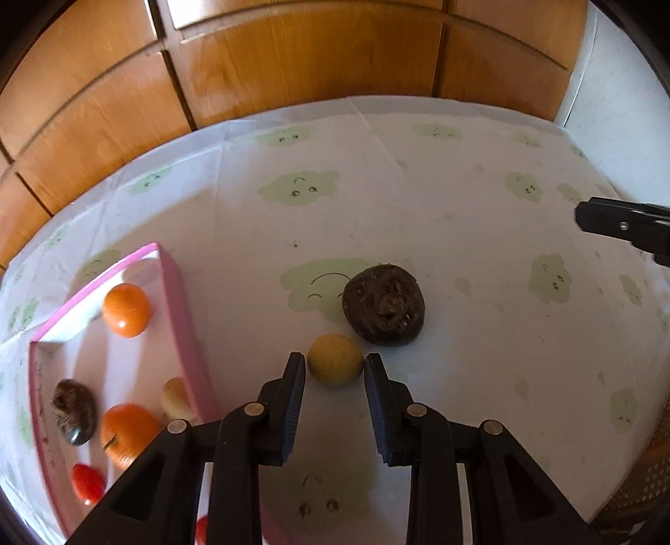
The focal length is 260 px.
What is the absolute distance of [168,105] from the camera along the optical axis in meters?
0.231

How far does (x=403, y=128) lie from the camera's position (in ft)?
0.799

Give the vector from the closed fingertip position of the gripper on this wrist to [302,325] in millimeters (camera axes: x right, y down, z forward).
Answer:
(-17, -16, 15)

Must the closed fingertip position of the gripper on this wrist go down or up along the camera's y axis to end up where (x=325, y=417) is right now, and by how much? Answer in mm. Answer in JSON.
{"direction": "down", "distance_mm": 30}

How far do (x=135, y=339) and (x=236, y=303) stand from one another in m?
0.080

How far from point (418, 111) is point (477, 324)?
29.3cm

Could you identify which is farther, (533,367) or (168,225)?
(168,225)

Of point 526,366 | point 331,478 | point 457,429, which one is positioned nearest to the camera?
point 457,429

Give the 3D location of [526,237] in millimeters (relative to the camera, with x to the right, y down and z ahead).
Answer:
(168, -48, 174)

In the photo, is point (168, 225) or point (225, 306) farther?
point (168, 225)

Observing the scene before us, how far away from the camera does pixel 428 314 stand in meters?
0.147

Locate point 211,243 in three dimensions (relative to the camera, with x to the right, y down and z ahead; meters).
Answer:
(-0.091, -0.036, 0.175)

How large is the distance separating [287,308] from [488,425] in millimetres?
121

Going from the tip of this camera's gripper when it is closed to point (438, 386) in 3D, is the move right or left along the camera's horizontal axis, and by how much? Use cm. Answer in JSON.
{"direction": "right", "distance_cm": 5.8}

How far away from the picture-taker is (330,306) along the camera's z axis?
5.94 inches

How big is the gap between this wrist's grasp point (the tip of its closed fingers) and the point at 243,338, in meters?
0.054

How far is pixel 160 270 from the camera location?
0.421 ft

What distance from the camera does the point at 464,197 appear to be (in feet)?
0.632

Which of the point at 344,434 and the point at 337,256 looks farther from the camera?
the point at 337,256

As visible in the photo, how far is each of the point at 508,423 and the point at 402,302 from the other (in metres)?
0.100

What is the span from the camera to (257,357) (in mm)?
137

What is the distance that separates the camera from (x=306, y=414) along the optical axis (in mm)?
122

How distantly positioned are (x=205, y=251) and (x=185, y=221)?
0.154ft

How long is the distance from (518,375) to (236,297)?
7.32 inches

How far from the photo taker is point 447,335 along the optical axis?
14.0cm

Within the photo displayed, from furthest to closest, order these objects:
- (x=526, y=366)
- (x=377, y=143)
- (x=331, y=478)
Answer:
(x=377, y=143), (x=526, y=366), (x=331, y=478)

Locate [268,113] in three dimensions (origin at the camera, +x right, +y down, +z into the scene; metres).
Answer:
(-0.084, -0.235, 0.272)
